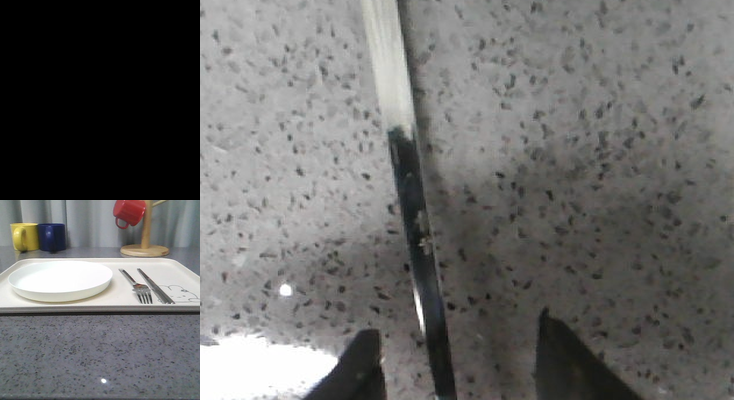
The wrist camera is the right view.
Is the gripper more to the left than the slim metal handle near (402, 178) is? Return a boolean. False
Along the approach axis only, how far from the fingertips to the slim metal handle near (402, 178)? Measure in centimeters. 3.7 cm.
